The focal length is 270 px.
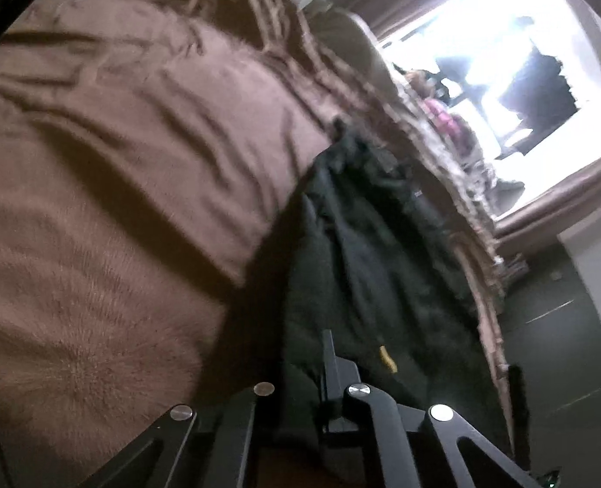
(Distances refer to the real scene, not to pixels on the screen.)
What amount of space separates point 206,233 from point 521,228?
2032mm

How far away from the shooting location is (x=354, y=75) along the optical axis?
75.4cm

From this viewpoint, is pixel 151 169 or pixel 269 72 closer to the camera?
pixel 151 169

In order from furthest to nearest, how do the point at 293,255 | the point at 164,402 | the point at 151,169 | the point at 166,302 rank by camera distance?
the point at 293,255
the point at 151,169
the point at 166,302
the point at 164,402

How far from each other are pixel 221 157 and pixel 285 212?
2.99 inches

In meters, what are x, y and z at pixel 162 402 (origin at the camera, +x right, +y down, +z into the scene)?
(-0.066, 0.072, 0.096)

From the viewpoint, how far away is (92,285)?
3.94 inches

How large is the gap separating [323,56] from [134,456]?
917mm

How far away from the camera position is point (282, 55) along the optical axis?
53.0 cm

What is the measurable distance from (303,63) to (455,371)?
749mm

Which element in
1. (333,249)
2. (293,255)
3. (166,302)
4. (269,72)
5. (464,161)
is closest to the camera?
(166,302)

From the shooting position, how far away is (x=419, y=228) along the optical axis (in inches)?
16.92

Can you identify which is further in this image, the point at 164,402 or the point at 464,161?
the point at 464,161

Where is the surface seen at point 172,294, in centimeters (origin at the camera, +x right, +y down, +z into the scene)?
(-7.0, 2.6, 13.2)

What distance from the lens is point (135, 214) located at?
13.6cm

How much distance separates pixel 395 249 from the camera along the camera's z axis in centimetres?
35.1

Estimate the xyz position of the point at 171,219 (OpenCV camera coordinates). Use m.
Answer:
(-0.080, -0.016, 0.152)

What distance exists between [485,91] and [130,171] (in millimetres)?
2281

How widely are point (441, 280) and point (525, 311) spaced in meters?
1.688

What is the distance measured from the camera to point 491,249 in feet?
3.248

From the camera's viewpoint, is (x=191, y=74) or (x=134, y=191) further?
(x=191, y=74)

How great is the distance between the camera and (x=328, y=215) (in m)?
0.262

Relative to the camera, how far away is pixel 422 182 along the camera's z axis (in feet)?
2.649
